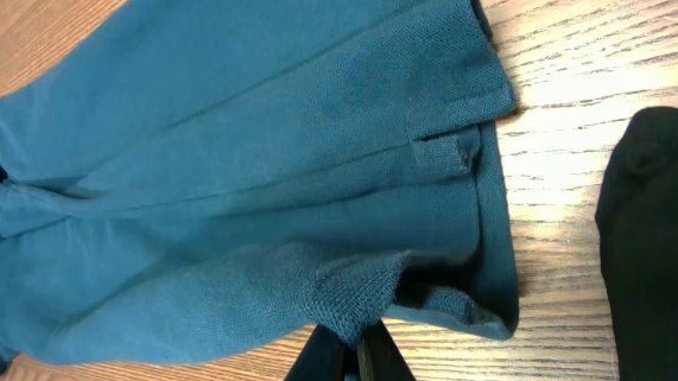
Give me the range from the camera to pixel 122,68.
296 millimetres
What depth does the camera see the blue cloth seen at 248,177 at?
219 millimetres
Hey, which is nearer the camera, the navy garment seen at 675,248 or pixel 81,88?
The navy garment seen at 675,248
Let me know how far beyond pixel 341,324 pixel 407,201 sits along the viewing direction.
97 millimetres
